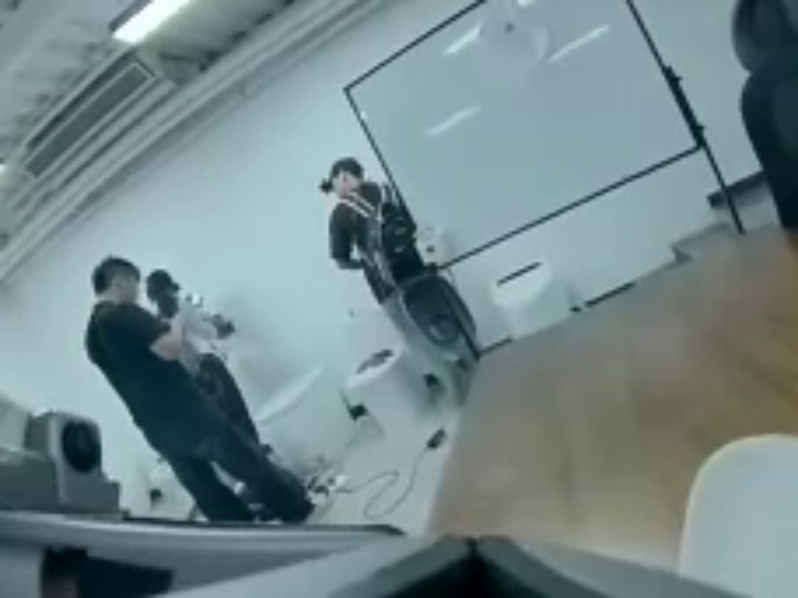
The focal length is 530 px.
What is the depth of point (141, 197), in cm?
359.8
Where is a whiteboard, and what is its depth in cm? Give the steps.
Position in the image: (530, 103)
Edges: (391, 170), (648, 42)
Size in the image = sqrt((648 - 391)**2 + (170 - 42)**2) = 287 px
Real size ~ 116.0 cm
Distance = focal length * real size / size in the image = 530 * 116.0 / 287 = 214.2 cm
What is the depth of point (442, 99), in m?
2.09
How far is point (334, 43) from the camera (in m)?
3.30
